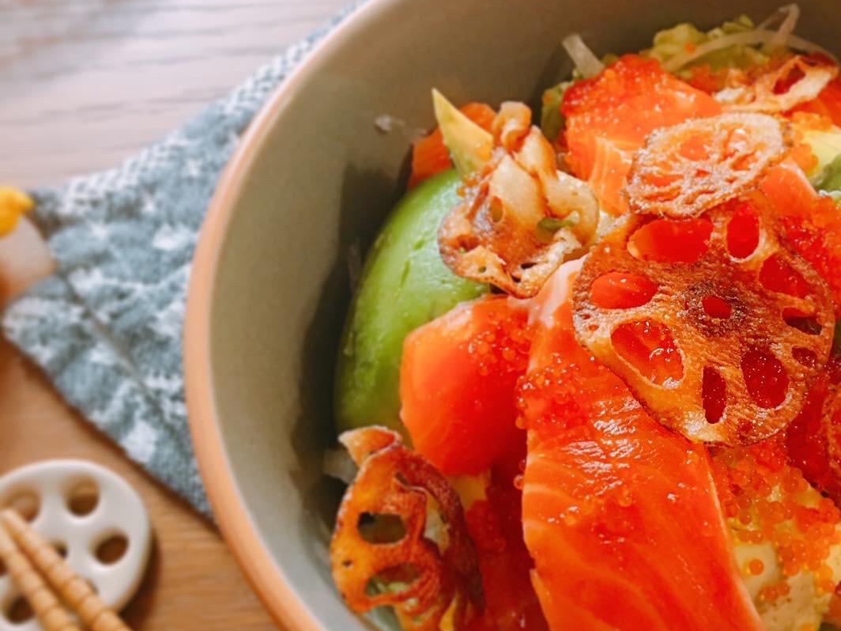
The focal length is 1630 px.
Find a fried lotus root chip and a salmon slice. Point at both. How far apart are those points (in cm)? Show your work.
Fried lotus root chip: at (706, 320), depth ≈ 24.1 cm
Salmon slice: at (633, 542), depth ≈ 24.1 cm
Gap across the image ≈ 3.4 cm
Depth gap = 24.1 - 24.1 = 0.0 cm
Straight-line distance = sqrt(gap across the image^2 + depth gap^2) = sqrt(3.4^2 + 0.0^2) = 3.4 cm
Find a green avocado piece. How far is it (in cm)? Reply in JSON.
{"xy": [395, 302], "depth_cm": 27.6}
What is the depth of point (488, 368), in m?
0.26
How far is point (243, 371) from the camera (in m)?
0.27
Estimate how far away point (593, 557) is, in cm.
24.2
